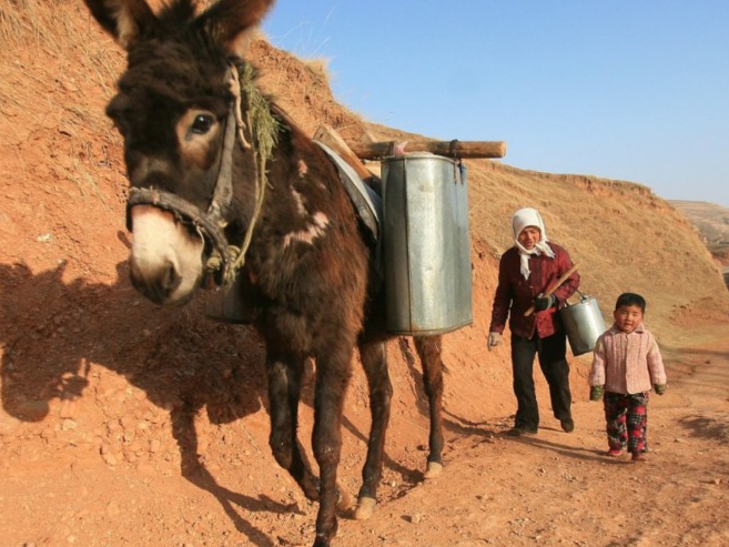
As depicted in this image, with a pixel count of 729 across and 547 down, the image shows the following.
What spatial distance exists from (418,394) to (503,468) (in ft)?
6.45

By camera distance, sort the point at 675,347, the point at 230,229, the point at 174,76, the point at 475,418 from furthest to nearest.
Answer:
the point at 675,347 → the point at 475,418 → the point at 230,229 → the point at 174,76

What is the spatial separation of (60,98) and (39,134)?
0.61 meters

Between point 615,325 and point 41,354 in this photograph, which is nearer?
point 41,354

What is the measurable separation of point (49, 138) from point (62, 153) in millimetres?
153

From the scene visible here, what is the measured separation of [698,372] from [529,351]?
7.92 metres

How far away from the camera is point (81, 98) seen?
548 cm

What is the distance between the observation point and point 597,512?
3660 millimetres

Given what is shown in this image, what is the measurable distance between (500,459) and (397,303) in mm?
1994

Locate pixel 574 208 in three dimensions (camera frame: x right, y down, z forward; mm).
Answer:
(9110, -2846, 24931)

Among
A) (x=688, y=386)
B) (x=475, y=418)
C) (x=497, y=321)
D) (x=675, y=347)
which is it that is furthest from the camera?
(x=675, y=347)

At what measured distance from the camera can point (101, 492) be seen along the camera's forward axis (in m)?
3.34

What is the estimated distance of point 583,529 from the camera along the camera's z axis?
3.42 m

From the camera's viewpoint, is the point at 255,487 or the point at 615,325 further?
the point at 615,325

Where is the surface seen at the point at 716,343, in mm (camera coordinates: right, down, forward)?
(9952, 1978, 16002)

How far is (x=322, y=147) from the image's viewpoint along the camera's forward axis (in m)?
3.56

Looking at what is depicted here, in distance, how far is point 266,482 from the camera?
160 inches

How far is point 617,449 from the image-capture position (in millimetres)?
4821

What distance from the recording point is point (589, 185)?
1042 inches

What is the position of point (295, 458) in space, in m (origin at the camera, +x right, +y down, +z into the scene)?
(-0.41, 1.13, 3.72)

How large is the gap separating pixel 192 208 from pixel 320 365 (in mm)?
1119

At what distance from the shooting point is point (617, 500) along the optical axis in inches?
150

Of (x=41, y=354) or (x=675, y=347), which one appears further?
(x=675, y=347)
